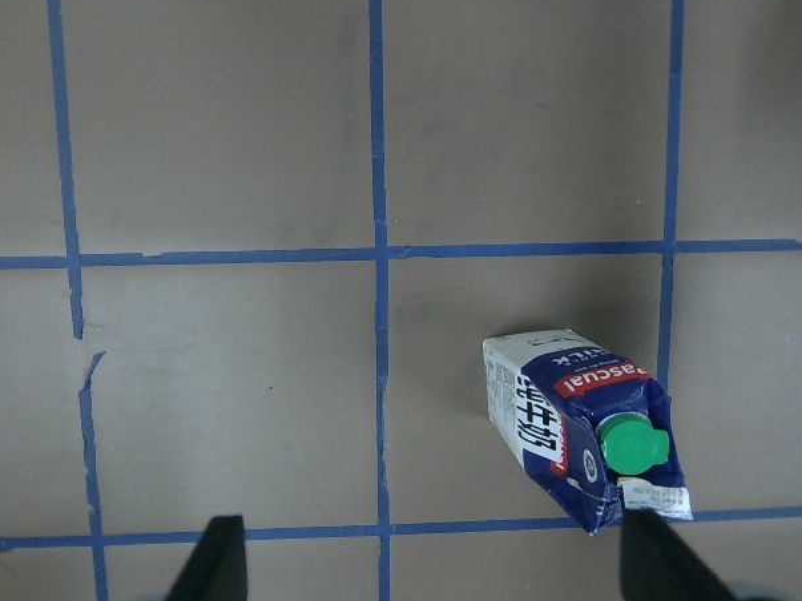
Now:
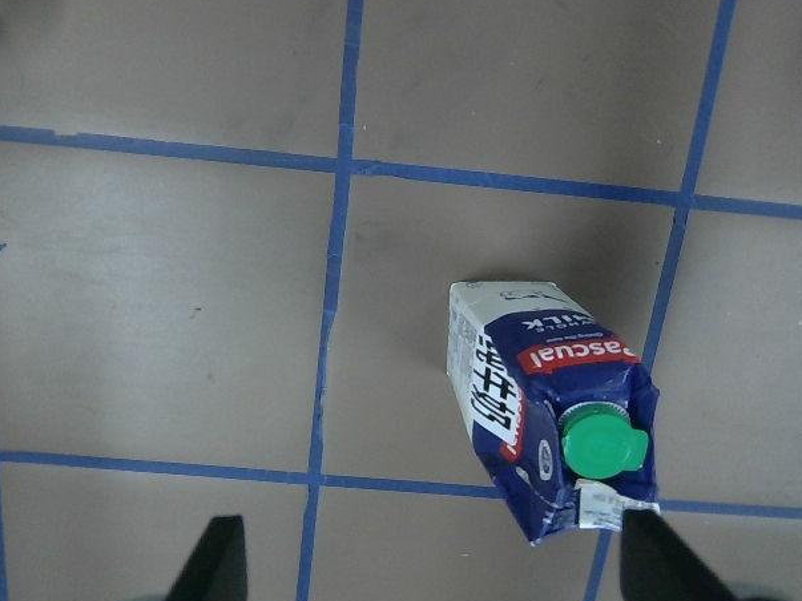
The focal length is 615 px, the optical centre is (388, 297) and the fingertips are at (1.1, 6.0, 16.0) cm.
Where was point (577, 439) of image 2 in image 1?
[613, 444]
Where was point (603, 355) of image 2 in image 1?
[621, 376]
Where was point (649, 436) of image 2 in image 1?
[669, 434]
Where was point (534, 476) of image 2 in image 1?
[582, 481]
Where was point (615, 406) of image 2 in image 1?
[638, 414]
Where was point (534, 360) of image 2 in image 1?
[567, 387]
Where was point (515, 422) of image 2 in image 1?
[559, 442]
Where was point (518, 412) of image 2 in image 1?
[560, 434]
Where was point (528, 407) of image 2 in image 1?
[569, 424]
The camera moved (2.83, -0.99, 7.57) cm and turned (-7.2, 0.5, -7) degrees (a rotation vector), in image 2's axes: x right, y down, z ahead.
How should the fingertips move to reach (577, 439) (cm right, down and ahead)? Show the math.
Same point in image 1: (613, 444)
Lens distortion: small
Corrected for the turn = (613, 444) rotated by (7.2, -0.5, 7) degrees = (587, 389)
Disparity in y = 389 - 439 = -50 px
Pixels from centre = 389 - 297 = 92 px
Depth = (focal length · move down - pixels from centre · move ahead) / disparity = (615 · (-0.99) - 92 · 7.57) / (-50) = (-608.85 - 696.44) / (-50) = -1305.29 / (-50) = 26.1 cm
Right of the camera = (x - centre x) · depth / focal length = (577 - 388) · 26.1 / 615 = 8.0 cm
Down from the camera = (y - centre y) · depth / focal length = (439 - 297) · 26.1 / 615 = 6.0 cm
Offset = (right, down, depth) - fingertips = (8.0, 6.0, 26.1) - (1.1, 6.0, 16.0) = (6.9, 0.0, 10.1) cm
Is that point where the fingertips would close? no
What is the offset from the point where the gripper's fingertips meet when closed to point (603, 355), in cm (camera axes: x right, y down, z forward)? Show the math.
Same point in image 1: (621, 376)
Lens distortion: small
Corrected for the turn = (621, 376) rotated by (7.2, -0.5, 7) degrees = (606, 325)
Disparity in y = 325 - 355 = -30 px
Pixels from centre = 325 - 297 = 28 px
Depth = (focal length · move down - pixels from centre · move ahead) / disparity = (615 · (-0.99) - 28 · 7.57) / (-30) = (-608.85 - 211.96) / (-30) = -820.81 / (-30) = 27.4 cm
Right of the camera = (x - centre x) · depth / focal length = (603 - 388) · 27.4 / 615 = 9.6 cm
Down from the camera = (y - centre y) · depth / focal length = (355 - 297) · 27.4 / 615 = 2.6 cm
Offset = (right, down, depth) - fingertips = (9.6, 2.6, 27.4) - (1.1, 6.0, 16.0) = (8.5, -3.4, 11.4) cm
Is that point where the fingertips would close? no
